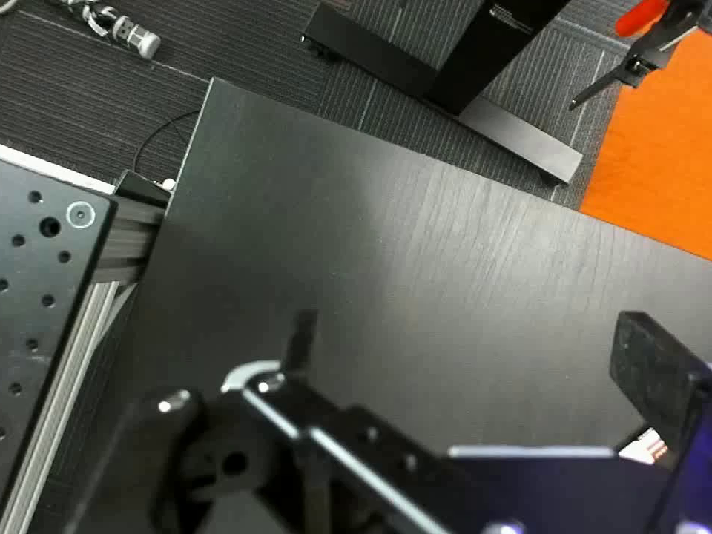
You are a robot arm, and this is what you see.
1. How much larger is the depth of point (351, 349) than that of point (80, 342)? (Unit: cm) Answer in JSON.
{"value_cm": 8.1}
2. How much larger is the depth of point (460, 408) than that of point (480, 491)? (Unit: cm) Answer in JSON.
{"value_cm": 33.1}
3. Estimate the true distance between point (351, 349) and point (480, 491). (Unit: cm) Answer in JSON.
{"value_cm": 32.7}
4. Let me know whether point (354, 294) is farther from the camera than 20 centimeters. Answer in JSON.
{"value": true}
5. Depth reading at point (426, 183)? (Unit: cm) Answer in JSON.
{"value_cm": 40.7}
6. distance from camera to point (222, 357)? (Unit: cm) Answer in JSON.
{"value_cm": 39.5}
